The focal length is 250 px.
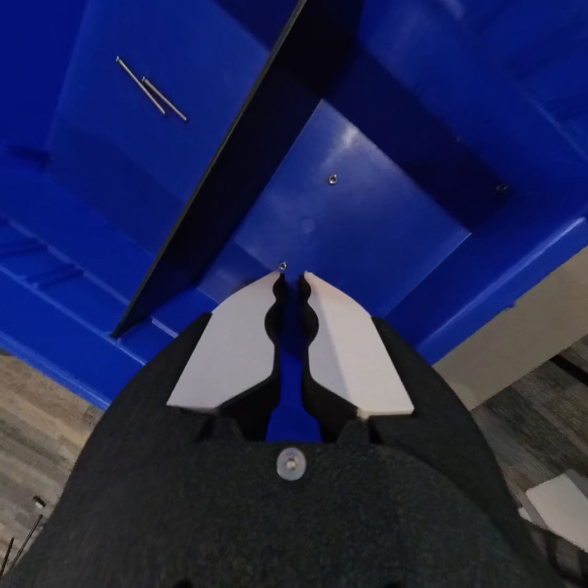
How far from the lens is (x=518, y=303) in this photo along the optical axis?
173mm

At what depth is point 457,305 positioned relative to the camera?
135mm

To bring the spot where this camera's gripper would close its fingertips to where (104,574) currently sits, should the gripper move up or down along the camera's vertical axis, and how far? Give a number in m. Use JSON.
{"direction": "down", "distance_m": 0.052}

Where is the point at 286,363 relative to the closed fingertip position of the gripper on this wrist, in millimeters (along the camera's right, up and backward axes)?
(-5, -66, -55)

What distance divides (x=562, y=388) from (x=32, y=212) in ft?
5.08

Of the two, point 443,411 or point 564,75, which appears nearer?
point 443,411

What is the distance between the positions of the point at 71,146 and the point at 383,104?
204 mm

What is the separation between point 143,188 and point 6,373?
1903mm

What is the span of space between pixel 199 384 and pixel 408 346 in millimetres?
66

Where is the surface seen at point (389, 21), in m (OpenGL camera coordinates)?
(0.043, 0.122, -0.111)

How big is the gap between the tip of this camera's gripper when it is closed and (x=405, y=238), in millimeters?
83

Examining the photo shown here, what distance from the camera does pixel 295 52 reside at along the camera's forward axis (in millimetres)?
89

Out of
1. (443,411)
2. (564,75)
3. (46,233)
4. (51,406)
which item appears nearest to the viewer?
(443,411)

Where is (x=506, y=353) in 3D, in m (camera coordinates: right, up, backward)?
(0.160, -0.045, -0.186)

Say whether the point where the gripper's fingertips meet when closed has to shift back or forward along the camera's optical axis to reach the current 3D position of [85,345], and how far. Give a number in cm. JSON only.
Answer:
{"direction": "back", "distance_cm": 2.7}

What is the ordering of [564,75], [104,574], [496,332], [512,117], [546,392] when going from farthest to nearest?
1. [546,392]
2. [496,332]
3. [512,117]
4. [564,75]
5. [104,574]

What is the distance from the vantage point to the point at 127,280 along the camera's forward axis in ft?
0.52

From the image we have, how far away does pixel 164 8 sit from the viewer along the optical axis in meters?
0.14

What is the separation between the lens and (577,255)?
158 millimetres

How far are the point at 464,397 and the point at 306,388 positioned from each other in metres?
0.20

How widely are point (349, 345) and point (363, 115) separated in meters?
0.14

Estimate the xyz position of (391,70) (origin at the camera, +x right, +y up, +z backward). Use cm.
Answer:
(5.3, 12.2, -13.4)

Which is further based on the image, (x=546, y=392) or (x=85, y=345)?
(x=546, y=392)

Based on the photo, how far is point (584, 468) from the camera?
1.11 m

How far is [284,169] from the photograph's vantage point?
0.521ft

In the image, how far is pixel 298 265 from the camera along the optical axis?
180 mm

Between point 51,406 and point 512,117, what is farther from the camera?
point 51,406
